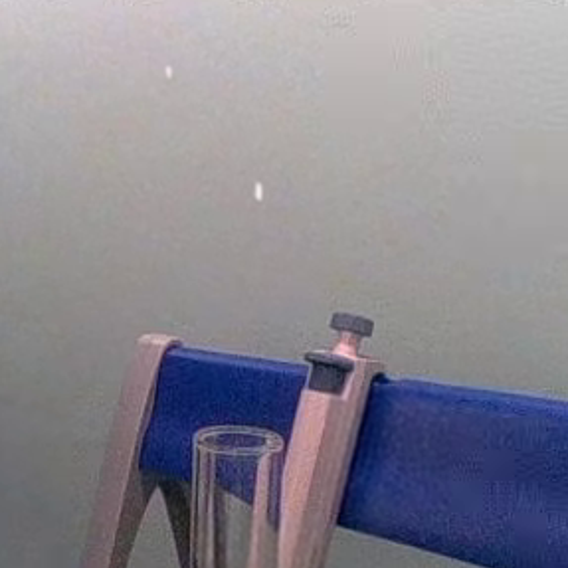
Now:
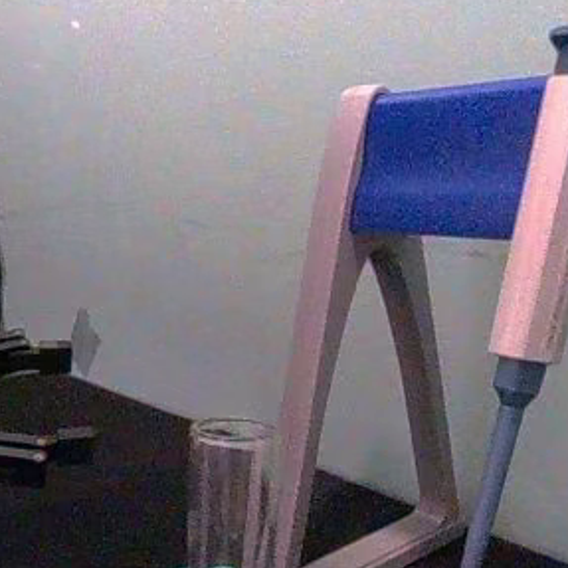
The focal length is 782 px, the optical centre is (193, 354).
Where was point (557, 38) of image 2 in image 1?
[311, 360]
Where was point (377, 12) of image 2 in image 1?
[179, 244]
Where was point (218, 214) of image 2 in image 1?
[25, 394]
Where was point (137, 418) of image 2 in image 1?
out of view
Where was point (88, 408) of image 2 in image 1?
out of view
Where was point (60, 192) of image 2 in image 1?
out of view
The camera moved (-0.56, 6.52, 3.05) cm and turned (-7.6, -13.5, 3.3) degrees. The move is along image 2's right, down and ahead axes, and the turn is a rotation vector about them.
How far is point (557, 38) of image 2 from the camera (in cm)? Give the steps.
In image 1: (311, 360)
Lens distortion: small
With the camera's turn undone = (311, 360) rotated by (7.6, 13.5, -3.3) degrees = (509, 239)
Disparity in y = 239 - 38 = 201 px
Pixels from centre = 239 - 354 = -115 px
Depth = (focal length * move down - pixels from centre * move ahead) / disparity = (782 * 6.52 - (-115) * 3.05) / 201 = (5098.64 - (-350.75)) / 201 = 5449.39 / 201 = 27.1 cm
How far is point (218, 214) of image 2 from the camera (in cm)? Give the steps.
In image 1: (25, 394)
Lens distortion: small
With the camera's turn undone = (25, 394) rotated by (7.6, 13.5, -3.3) degrees = (211, 294)
Disparity in y = 294 - 214 = 80 px
Pixels from centre = 294 - 354 = -60 px
Depth = (focal length * move down - pixels from centre * move ahead) / disparity = (782 * 6.52 - (-60) * 3.05) / 80 = (5098.64 - (-183)) / 80 = 5281.64 / 80 = 66.0 cm
